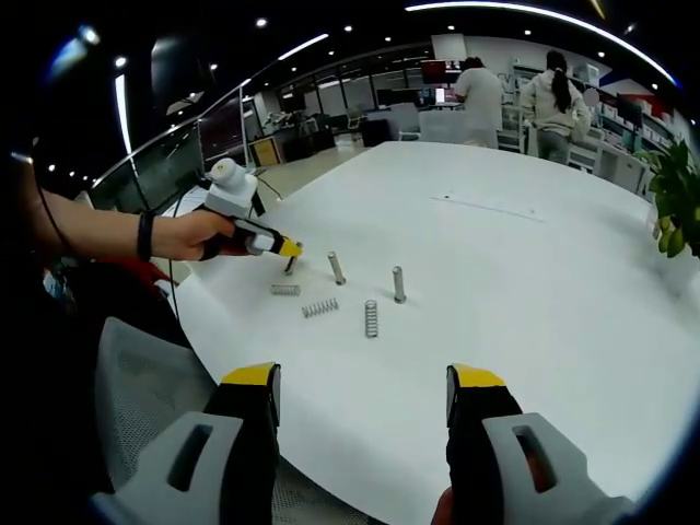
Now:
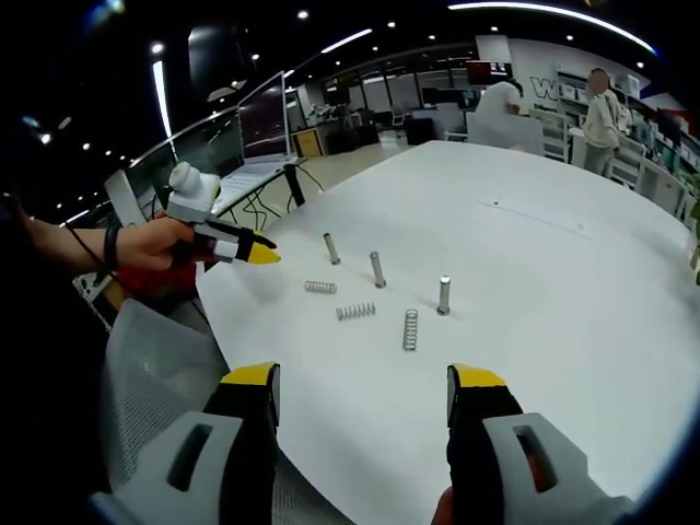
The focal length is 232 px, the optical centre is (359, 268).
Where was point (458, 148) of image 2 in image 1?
[412, 146]
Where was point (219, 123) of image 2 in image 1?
[177, 136]
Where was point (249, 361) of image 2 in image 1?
[228, 366]
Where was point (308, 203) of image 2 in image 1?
[269, 213]
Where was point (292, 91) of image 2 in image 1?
[249, 100]
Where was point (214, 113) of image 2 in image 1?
[173, 126]
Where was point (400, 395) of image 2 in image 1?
[369, 379]
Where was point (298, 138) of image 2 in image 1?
[255, 147]
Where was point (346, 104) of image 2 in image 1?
[301, 110]
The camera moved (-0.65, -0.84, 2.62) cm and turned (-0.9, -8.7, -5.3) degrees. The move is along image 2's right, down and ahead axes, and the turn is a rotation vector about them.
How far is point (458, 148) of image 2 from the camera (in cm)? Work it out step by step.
Same point in image 1: (412, 146)
Lens distortion: too large to triangulate
Depth by eye ≈ 85.6 cm
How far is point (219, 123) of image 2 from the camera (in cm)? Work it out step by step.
Same point in image 1: (177, 136)
Lens distortion: too large to triangulate
Depth by eye ≈ 421.0 cm
